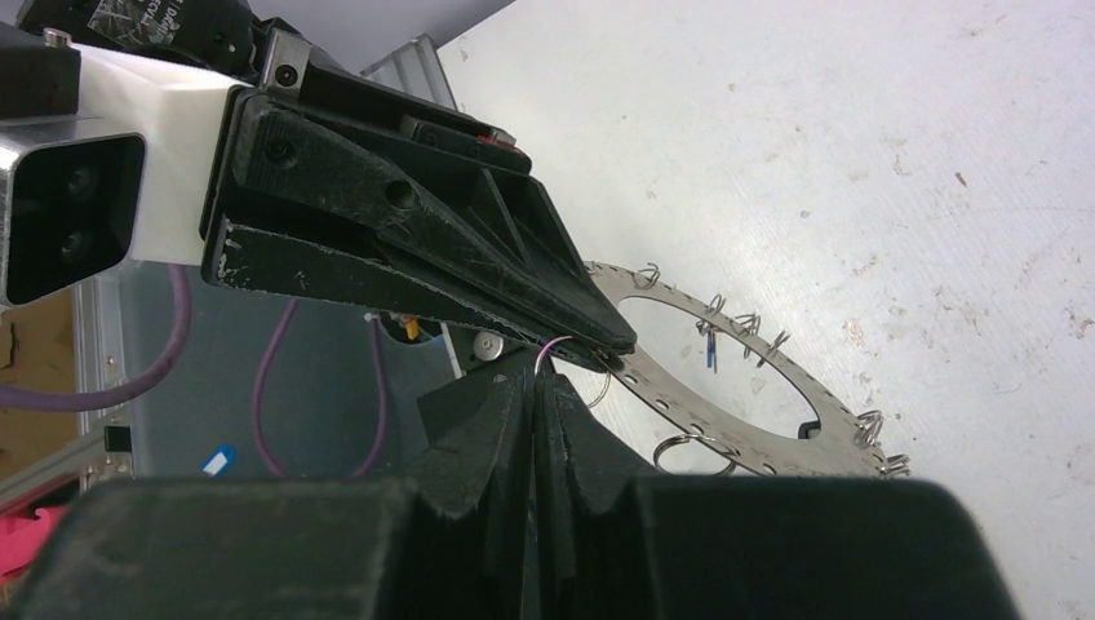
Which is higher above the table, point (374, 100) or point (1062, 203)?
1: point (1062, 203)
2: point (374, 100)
2
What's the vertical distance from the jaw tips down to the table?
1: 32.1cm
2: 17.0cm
1
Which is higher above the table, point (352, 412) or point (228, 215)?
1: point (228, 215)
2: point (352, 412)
1
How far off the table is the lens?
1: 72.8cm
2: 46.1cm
2
